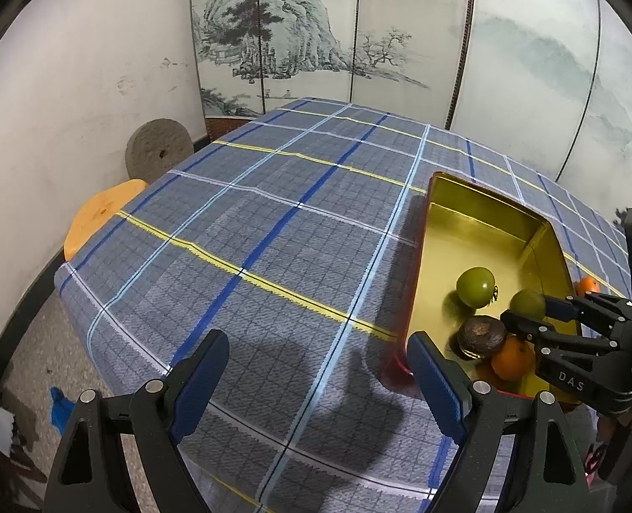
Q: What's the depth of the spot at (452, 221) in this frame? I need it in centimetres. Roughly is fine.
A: 28 cm
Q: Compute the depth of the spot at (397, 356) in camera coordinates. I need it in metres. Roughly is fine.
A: 0.13 m
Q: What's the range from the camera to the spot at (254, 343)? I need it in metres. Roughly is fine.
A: 0.18 m
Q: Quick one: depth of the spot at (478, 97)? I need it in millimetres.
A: 633 mm
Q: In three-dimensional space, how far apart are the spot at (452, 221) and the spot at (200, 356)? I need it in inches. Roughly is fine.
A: 12 in
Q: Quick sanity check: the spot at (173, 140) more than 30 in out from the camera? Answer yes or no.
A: Yes
